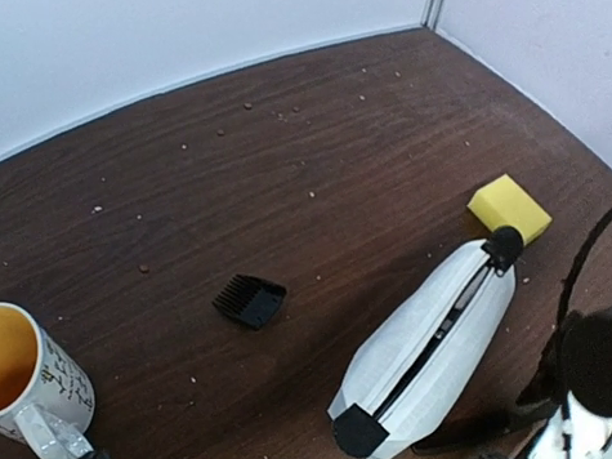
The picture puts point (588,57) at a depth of 64.0 cm.
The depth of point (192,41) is 61.5 cm.
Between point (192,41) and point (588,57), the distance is 68.7 cm.
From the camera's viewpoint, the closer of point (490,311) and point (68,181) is point (490,311).
